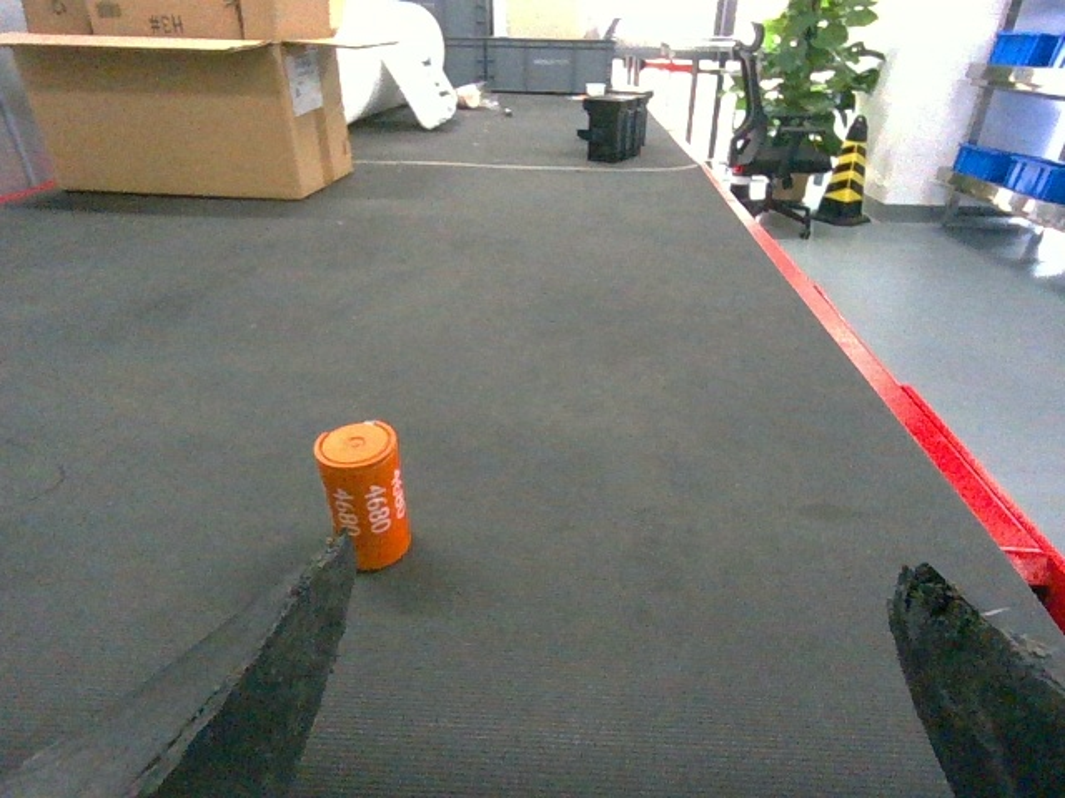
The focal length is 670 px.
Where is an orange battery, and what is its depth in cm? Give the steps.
Pixel: (363, 492)
Edge pixels: (349, 425), (389, 566)
Size in pixels = sqrt((389 - 349)^2 + (566 - 425)^2) = 147 px
Physical size: about 8.8 cm
Distance = focal length * physical size / size in pixels = 670 * 8.8 / 147 = 40.1 cm
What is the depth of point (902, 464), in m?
0.510
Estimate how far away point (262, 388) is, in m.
0.591
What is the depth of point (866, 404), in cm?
59.2
